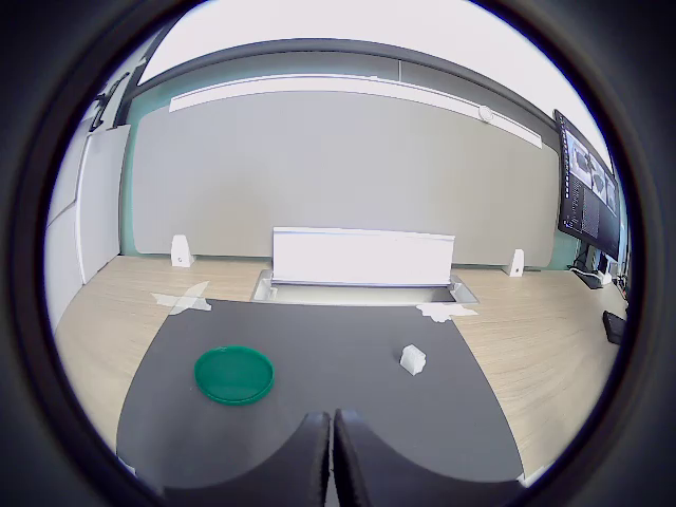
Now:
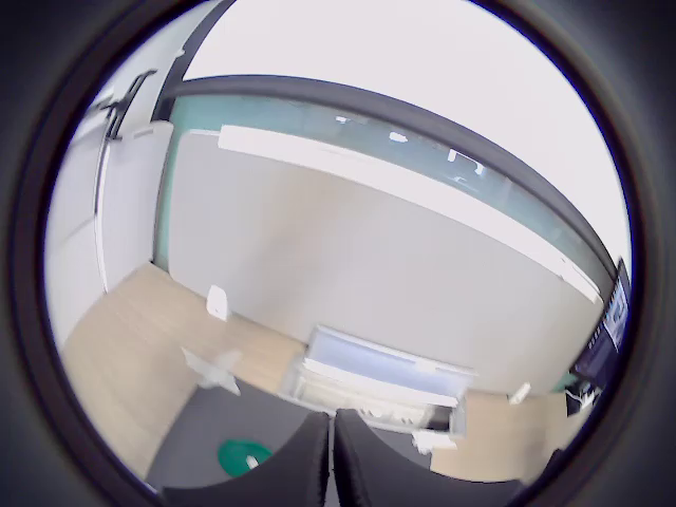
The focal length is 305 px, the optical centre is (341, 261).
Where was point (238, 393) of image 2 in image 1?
[209, 309]
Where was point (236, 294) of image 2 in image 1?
[195, 232]
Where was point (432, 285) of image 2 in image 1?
[364, 149]
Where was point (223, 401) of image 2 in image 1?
[195, 320]
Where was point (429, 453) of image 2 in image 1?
[448, 320]
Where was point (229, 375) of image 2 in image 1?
[199, 298]
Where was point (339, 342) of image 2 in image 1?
[299, 237]
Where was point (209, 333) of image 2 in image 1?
[176, 277]
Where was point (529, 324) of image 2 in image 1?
[479, 171]
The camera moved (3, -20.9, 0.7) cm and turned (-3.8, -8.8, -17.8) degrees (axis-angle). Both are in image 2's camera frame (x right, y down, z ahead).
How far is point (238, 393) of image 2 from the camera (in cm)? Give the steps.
In image 1: (209, 309)
Lens distortion: too large to triangulate
Estimated depth ≈ 38.4 cm
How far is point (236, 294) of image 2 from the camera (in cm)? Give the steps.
In image 1: (195, 232)
Lens distortion: too large to triangulate
Estimated depth ≈ 49.8 cm
